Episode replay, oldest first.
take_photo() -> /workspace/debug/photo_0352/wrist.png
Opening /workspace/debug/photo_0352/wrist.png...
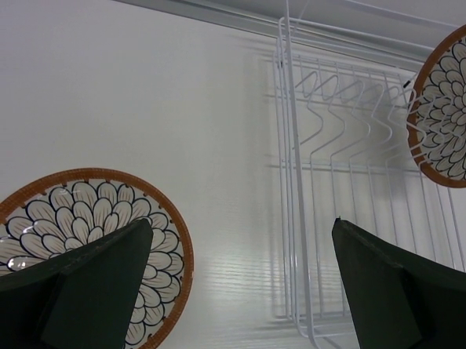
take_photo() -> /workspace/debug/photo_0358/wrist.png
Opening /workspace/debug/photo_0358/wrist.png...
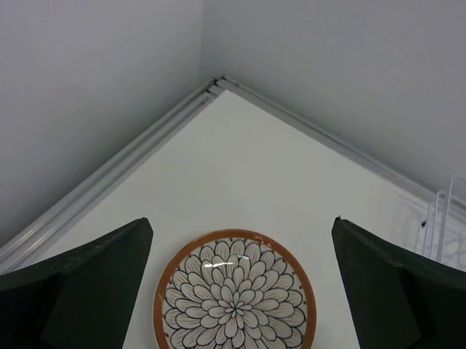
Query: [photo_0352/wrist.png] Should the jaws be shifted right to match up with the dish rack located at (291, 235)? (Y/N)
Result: Y
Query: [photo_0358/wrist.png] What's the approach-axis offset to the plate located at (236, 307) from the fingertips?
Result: About 6 centimeters
